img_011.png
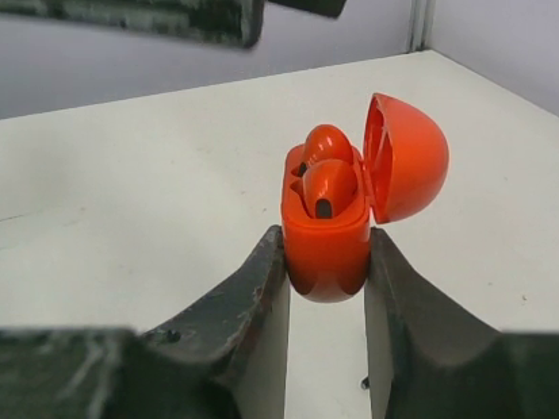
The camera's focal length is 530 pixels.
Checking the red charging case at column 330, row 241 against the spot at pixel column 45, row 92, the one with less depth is the red charging case at column 330, row 241.
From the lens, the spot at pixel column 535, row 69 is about 0.691 m away.
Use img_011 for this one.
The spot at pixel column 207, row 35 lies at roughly 0.090 m from the camera.
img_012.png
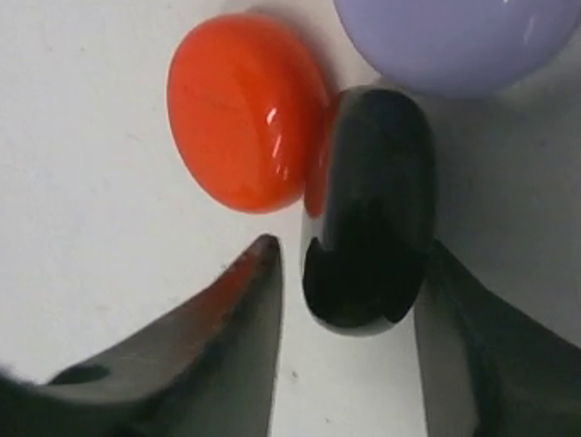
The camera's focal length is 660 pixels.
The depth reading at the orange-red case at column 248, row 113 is 0.148 m.
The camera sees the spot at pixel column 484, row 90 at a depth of 0.114 m.
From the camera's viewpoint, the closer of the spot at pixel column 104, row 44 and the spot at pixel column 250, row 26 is the spot at pixel column 250, row 26.
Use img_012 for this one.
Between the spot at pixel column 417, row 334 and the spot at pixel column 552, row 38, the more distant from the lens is the spot at pixel column 417, row 334.
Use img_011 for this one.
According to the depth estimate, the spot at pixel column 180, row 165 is 0.559 m from the camera.
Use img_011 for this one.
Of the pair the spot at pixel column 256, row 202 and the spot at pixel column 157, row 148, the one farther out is the spot at pixel column 157, row 148.
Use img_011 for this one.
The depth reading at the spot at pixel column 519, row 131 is 0.617 m.
